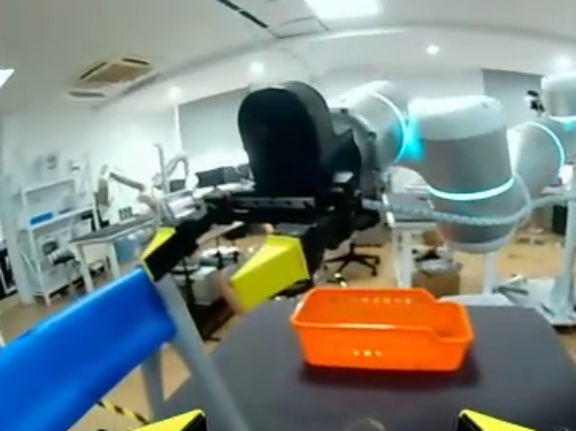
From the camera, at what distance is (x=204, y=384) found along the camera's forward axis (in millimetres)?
295

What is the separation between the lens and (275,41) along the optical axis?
12.215ft

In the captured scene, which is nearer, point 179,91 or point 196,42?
point 196,42

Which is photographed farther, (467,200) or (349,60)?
(349,60)

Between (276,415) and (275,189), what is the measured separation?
336 millimetres

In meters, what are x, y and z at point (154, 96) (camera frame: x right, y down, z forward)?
(-2.133, -1.981, 4.959)

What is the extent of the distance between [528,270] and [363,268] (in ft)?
5.51

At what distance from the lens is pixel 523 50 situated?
3.20m

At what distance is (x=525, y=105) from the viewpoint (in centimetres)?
423.4

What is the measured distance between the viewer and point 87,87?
12.326 ft

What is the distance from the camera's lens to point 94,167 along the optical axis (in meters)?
4.62

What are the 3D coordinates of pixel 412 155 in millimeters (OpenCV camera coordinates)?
(133, -70, 358)

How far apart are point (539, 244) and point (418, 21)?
10.095ft

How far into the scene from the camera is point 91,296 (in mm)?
229

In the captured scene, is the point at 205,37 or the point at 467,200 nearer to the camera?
the point at 467,200

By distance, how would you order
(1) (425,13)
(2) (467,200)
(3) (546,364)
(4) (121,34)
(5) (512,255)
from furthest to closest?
(5) (512,255), (1) (425,13), (4) (121,34), (3) (546,364), (2) (467,200)

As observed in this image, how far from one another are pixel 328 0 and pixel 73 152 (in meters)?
3.88

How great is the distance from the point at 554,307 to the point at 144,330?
2.49m

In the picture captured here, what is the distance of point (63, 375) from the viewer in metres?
0.18

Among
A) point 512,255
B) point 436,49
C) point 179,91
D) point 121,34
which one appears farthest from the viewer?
point 179,91

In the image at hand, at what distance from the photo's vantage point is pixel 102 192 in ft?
8.47

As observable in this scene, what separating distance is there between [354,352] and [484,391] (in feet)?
0.72

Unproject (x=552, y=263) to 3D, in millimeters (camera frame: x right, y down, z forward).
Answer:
(2785, 367, 2826)
